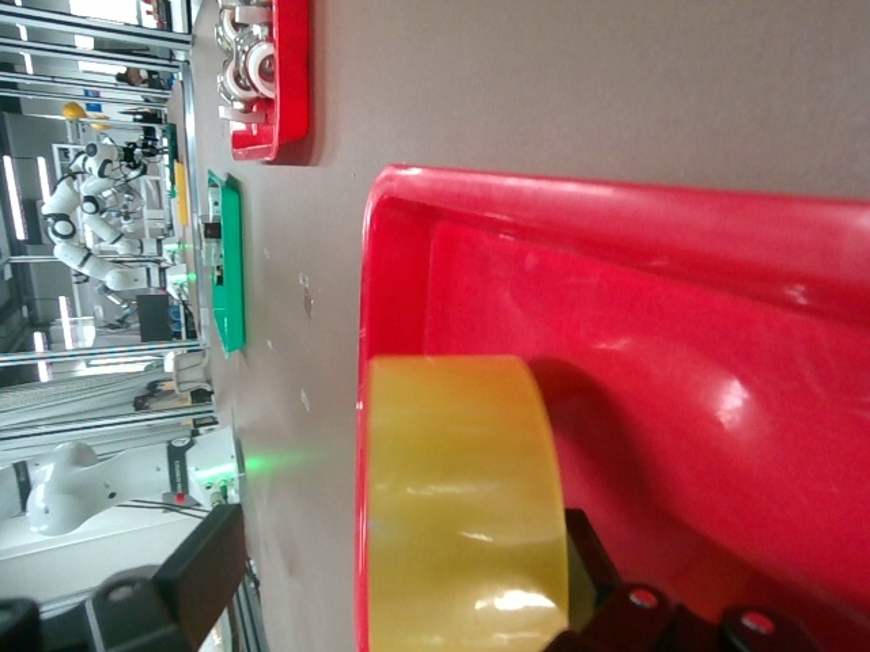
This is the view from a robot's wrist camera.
the tray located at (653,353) left/right of gripper = right
measured fingertip distance to the tape (cm) = 4.2
